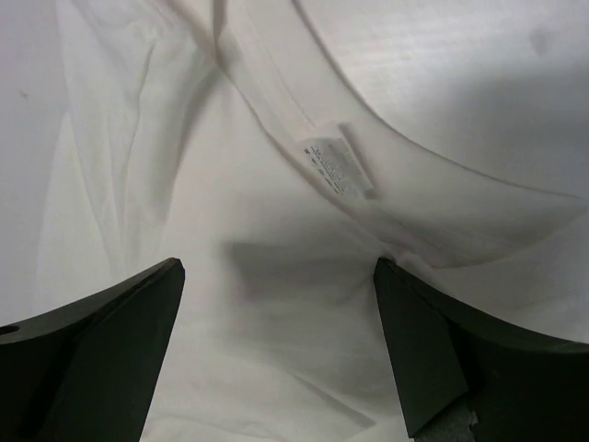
From where the picture was taken, pixel x=481, y=274 is about 0.132m away.
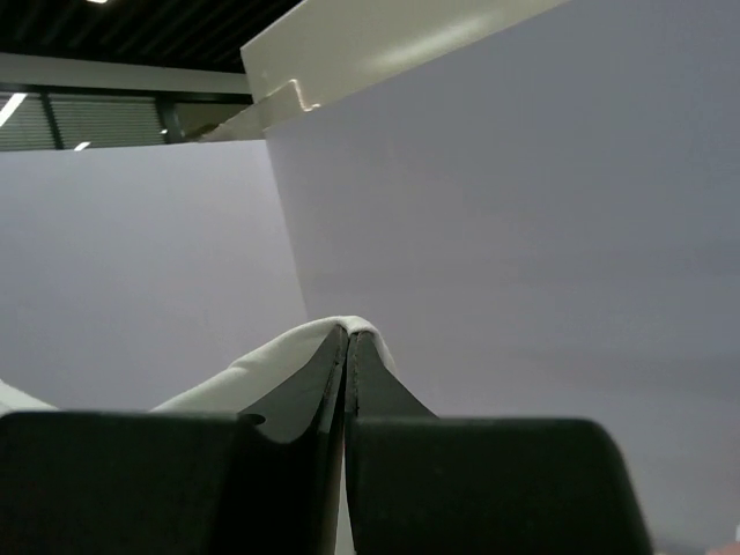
From where the picture was taken, pixel x=206, y=267 is about 1.079m away.
